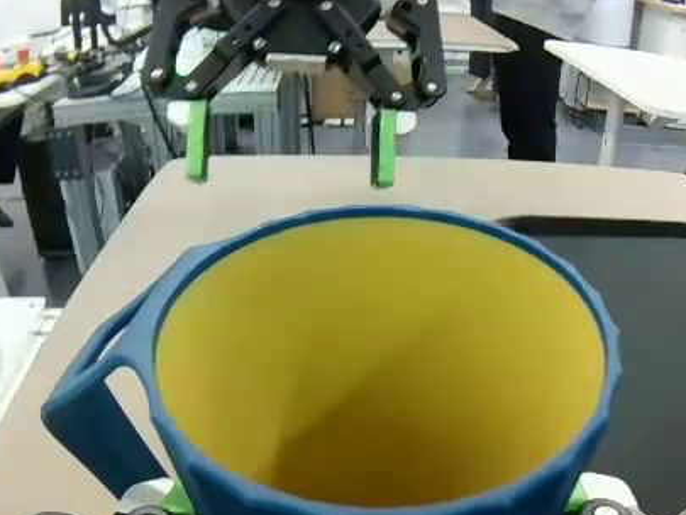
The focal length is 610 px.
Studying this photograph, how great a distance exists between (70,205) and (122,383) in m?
1.436

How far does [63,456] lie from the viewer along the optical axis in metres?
0.292

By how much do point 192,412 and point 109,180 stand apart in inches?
76.24

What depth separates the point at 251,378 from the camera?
120mm

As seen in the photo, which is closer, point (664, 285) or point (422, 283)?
point (422, 283)

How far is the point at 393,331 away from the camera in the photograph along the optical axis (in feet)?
0.421

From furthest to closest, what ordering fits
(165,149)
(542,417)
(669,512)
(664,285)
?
(165,149) → (664,285) → (669,512) → (542,417)

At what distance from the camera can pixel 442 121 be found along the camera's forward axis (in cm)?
341.5

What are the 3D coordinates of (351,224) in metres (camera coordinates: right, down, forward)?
(0.002, -0.006, 0.118)

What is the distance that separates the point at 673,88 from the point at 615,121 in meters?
0.160

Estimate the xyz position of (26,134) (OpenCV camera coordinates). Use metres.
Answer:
(-1.205, -0.475, 2.086)

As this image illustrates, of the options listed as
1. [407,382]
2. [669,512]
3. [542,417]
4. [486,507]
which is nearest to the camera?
[486,507]

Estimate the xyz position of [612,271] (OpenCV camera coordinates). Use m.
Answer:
(0.208, 0.009, 0.444)

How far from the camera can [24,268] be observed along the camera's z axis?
7.071ft

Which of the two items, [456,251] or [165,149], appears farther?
[165,149]

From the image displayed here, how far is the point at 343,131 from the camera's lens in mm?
3403

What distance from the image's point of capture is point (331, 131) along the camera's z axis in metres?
3.403

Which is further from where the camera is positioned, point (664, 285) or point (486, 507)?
point (664, 285)

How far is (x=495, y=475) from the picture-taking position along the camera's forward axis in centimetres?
12.3

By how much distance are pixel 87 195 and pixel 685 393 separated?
5.220 feet

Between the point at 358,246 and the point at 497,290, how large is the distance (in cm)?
2.8

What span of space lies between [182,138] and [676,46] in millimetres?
3112

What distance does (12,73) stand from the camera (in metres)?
1.452
